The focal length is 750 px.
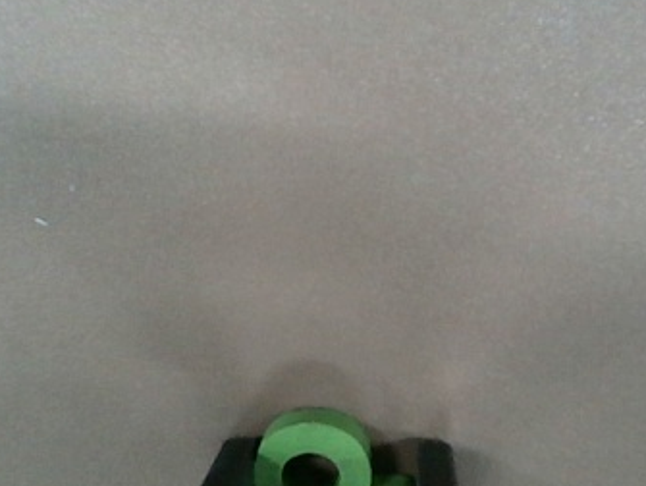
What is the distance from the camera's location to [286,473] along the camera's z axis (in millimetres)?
154

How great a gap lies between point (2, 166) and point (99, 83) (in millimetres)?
25

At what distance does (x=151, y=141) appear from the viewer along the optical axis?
0.15 m

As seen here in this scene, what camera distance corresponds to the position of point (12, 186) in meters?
0.15

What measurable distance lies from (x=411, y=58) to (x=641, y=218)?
56 mm

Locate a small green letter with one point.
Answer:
(321, 475)

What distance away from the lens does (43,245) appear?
6.03 inches

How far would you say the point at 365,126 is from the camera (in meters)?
0.14

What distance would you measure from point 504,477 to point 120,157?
10.2 centimetres

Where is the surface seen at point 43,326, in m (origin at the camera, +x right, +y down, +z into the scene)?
(-0.056, 0.017, 0.156)

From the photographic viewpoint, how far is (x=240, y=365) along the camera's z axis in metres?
0.15

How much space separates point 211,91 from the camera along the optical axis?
0.15m

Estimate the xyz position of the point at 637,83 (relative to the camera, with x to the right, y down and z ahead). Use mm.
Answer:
(61, -31, 140)

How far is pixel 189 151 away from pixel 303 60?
0.03 metres

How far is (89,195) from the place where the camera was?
15.1 cm
